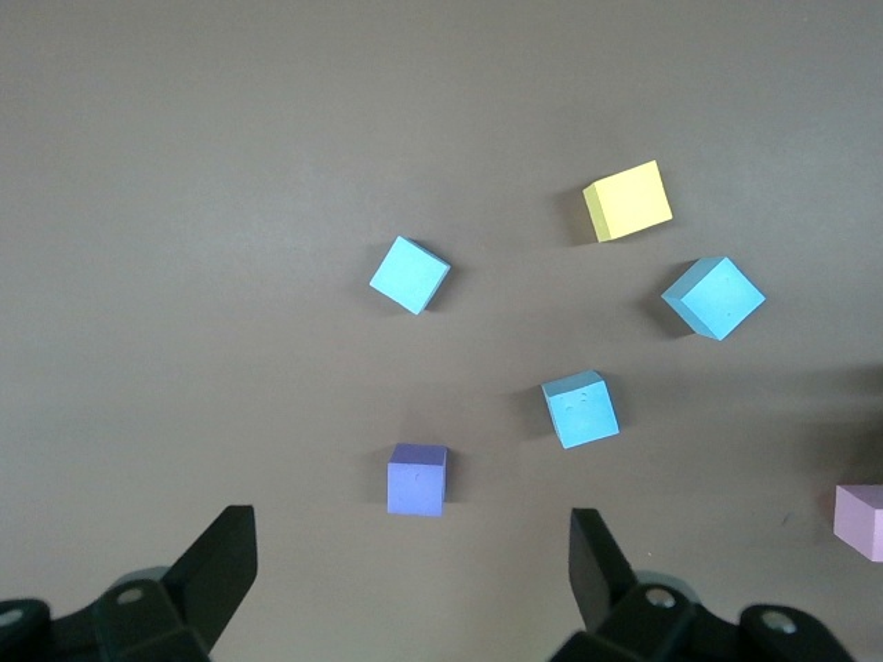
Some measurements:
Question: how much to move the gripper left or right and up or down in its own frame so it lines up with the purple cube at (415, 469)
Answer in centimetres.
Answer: 2.3 to the left, 11.8 down

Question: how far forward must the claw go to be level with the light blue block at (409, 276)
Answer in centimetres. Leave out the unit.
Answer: 39.5

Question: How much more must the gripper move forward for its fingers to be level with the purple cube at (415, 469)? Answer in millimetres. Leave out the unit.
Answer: 408

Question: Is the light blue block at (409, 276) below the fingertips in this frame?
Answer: no

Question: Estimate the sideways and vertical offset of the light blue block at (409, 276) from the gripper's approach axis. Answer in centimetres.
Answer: 2.8 to the left, 9.0 up

